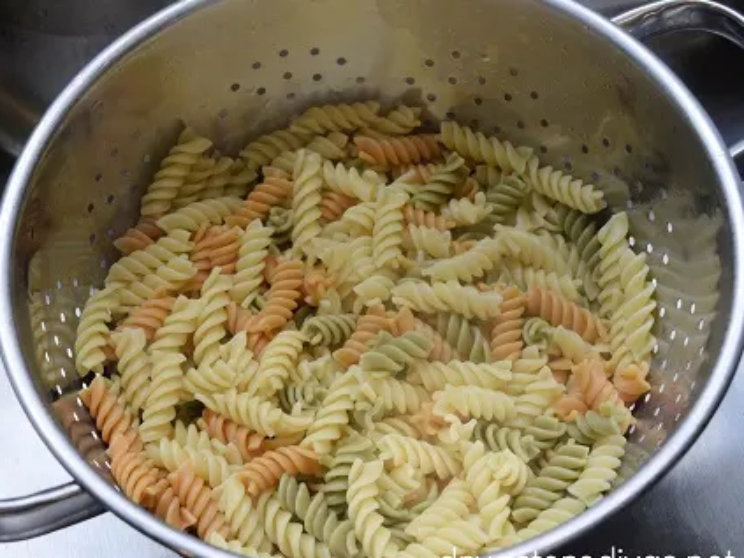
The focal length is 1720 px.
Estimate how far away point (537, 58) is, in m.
0.68
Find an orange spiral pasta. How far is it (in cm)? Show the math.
Location: (278, 467)
Opposite edges: (241, 479), (319, 456)
Apparent span = sqrt((319 - 241)^2 + (479 - 456)^2) = 81 px
Physical span: about 3.0 cm
Distance from the camera = focal length * physical span / apparent span = 1720 * 3.0 / 81 = 63.7 cm
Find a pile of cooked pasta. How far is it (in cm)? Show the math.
Location: (366, 345)
Opposite edges: (76, 351), (651, 335)
Apparent span = sqrt((651 - 76)^2 + (351 - 335)^2) = 575 px
Physical span: about 22.4 cm
Distance from the camera = focal length * physical span / apparent span = 1720 * 22.4 / 575 = 67.0 cm
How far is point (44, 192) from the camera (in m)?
0.64
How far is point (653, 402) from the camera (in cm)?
64.9
